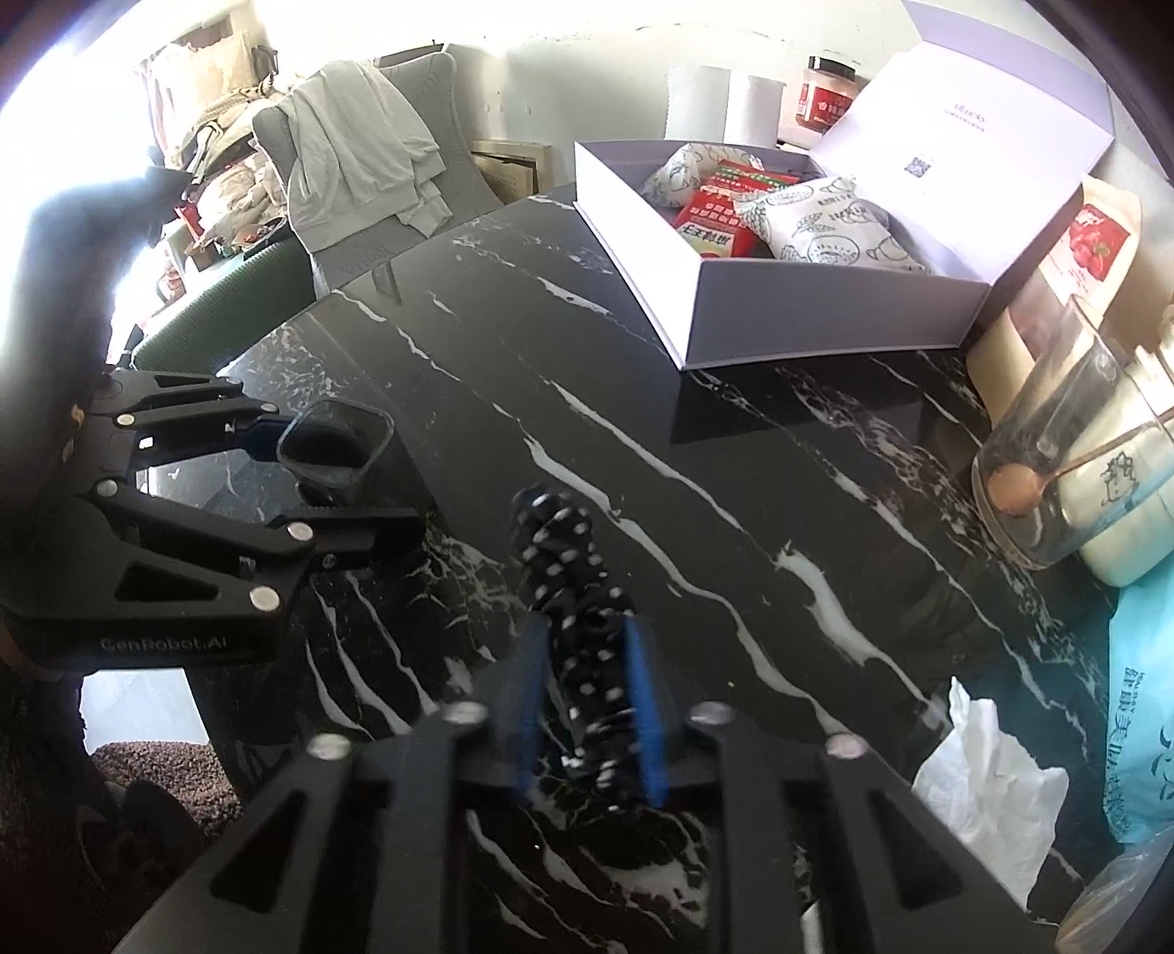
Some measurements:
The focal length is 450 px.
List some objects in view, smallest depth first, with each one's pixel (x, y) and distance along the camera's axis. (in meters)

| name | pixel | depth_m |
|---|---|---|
| white patterned packet | [820, 221] | 0.175 |
| red food packet | [709, 223] | 0.235 |
| white patterned packet | [675, 184] | 0.256 |

